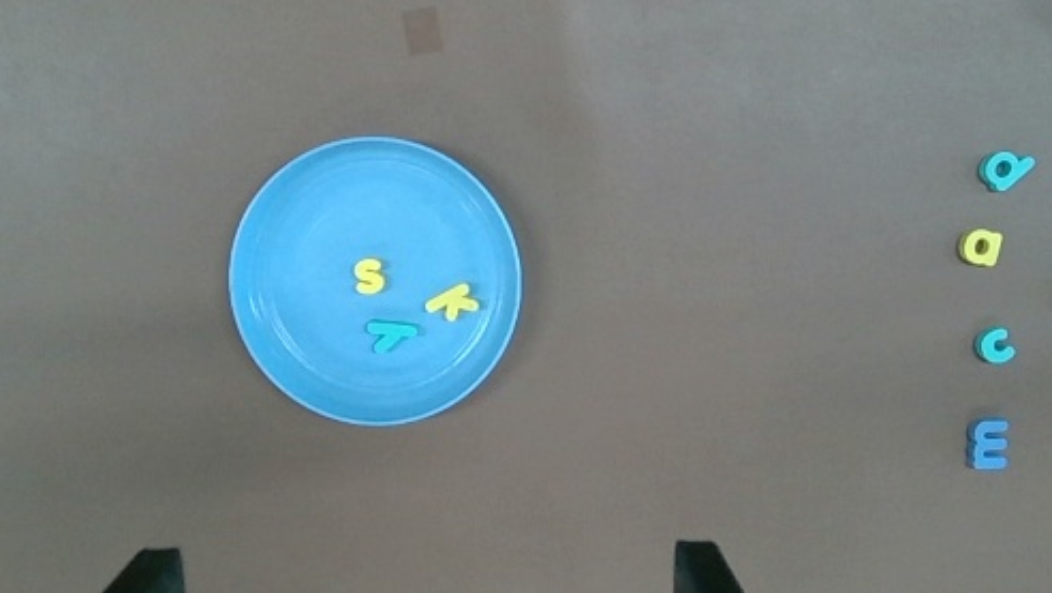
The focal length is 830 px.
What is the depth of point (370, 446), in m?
0.600
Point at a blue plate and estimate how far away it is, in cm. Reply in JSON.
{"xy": [377, 268], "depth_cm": 57.6}
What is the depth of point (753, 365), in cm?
59.2
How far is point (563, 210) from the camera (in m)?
0.580
